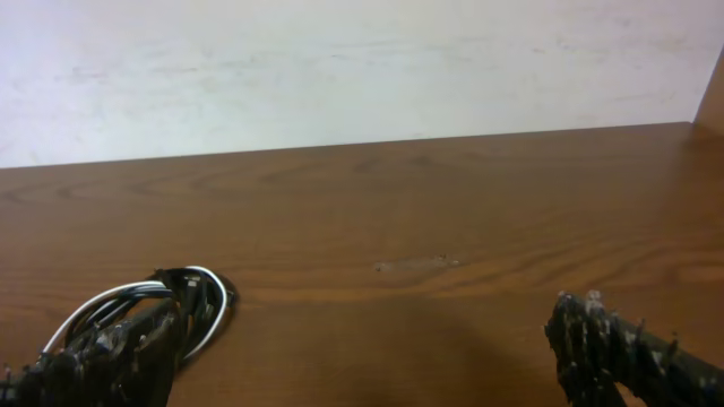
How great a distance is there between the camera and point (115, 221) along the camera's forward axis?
461 mm

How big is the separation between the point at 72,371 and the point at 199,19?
0.569 m

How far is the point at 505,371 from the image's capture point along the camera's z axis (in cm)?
25.8

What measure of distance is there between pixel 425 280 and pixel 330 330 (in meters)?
0.099

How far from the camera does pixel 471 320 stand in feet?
0.976

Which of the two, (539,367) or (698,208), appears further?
(698,208)

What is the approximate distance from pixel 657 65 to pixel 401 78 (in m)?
0.397

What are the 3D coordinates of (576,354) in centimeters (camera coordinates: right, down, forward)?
(5.0, 3.5, 8.3)

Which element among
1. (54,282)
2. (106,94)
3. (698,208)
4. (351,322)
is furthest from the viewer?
(106,94)

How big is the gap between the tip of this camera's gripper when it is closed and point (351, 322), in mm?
219

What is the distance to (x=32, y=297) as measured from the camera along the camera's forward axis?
1.157 feet

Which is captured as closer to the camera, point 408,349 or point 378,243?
point 408,349

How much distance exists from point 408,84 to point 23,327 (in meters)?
0.536

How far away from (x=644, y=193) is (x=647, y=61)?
0.259m

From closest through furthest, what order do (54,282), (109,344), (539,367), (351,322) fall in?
(109,344) → (539,367) → (351,322) → (54,282)

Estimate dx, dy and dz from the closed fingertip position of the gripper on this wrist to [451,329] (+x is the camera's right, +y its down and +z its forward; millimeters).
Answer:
(74, 67, 196)

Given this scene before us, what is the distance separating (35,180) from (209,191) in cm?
31.5

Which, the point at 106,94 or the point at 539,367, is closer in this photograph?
the point at 539,367

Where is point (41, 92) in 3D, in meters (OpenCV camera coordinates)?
(-0.494, -0.171, 0.566)

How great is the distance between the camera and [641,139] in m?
0.560

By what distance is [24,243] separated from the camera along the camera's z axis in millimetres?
430

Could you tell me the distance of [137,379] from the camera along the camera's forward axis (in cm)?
7.8

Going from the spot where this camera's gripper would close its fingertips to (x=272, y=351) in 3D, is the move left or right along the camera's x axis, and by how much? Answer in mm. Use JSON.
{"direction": "left", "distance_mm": 67}

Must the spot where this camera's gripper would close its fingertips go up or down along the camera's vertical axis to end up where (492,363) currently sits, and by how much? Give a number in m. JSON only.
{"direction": "down", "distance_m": 0.082}

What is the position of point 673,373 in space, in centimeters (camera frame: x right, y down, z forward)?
(5.3, 2.9, 6.1)

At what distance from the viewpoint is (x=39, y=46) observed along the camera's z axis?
534 millimetres

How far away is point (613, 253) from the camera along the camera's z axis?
0.352 m
